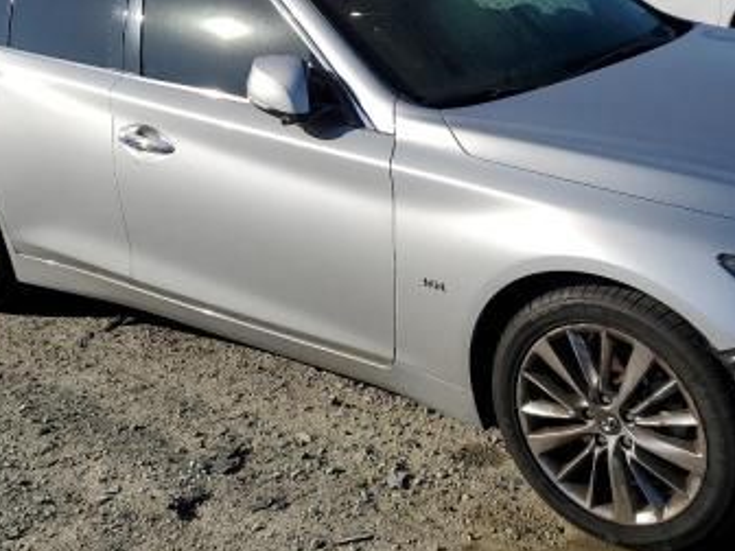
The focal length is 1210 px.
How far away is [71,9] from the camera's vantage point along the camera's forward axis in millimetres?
4530

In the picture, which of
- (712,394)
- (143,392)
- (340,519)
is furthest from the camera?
(143,392)

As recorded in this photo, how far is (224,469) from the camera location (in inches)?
151

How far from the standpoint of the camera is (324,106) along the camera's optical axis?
11.7 ft

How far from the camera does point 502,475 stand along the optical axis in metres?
3.66

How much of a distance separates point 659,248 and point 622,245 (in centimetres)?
9

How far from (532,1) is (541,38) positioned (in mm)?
242

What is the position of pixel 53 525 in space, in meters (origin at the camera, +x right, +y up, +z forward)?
(-0.90, -0.73, 3.64)

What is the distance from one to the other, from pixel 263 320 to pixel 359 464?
21.7 inches

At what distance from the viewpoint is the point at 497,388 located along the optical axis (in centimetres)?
329

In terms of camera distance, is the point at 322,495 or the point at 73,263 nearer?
the point at 322,495

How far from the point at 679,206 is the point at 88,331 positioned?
2829mm

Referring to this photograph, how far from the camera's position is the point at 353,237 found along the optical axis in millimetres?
3513

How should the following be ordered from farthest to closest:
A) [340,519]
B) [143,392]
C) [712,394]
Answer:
1. [143,392]
2. [340,519]
3. [712,394]

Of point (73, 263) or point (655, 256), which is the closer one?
point (655, 256)

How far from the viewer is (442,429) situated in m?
3.95

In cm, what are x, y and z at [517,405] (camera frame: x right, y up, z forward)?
(41, -35, 327)

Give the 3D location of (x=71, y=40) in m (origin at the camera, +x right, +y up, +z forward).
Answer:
(-1.06, 0.85, 4.48)

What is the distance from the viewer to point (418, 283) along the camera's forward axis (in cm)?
338

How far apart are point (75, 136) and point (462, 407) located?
5.82ft

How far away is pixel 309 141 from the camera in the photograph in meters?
3.60

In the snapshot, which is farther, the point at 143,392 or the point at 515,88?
the point at 143,392

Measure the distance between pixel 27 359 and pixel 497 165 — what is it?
235cm
